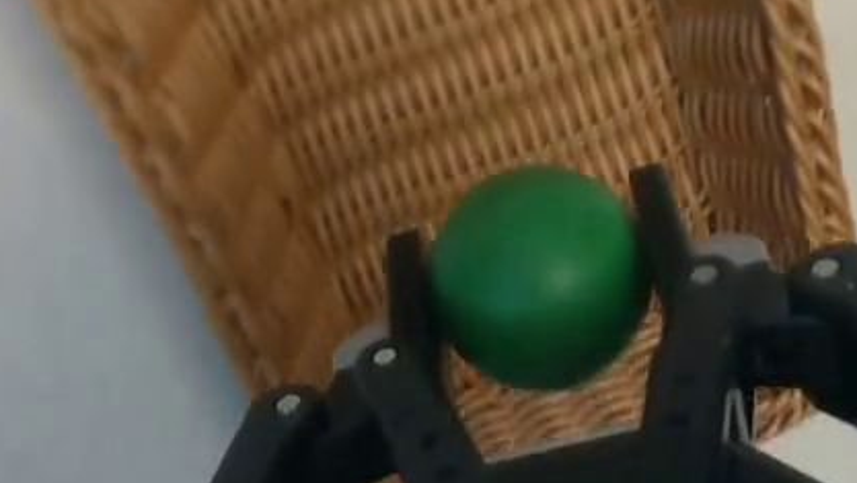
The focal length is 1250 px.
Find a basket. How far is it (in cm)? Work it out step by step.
Location: (307, 77)
Edges: (124, 152), (837, 152)
Apparent size = 837 - 124 = 713 px
True size ~ 20.1 cm
Depth = focal length * true size / apparent size = 1250 * 20.1 / 713 = 35.2 cm
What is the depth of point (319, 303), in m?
0.421
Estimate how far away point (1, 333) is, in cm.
44.1
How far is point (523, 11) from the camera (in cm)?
37.9
